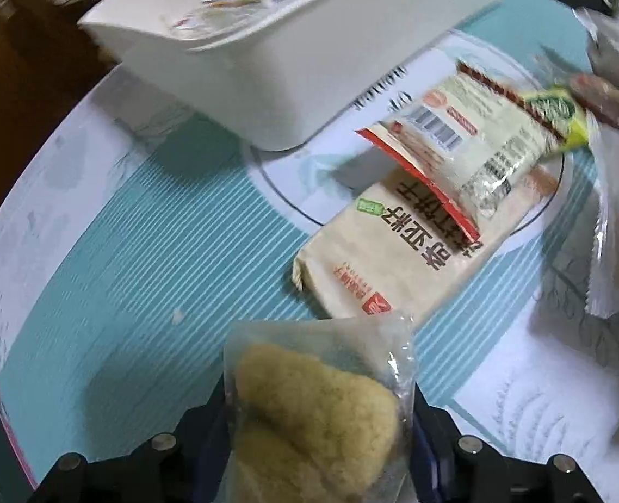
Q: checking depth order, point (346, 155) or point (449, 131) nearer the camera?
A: Point (449, 131)
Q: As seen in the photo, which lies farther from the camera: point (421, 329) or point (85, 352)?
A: Point (85, 352)
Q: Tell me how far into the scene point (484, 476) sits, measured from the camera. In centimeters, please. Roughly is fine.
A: 6 cm
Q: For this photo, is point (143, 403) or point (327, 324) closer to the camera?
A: Point (327, 324)
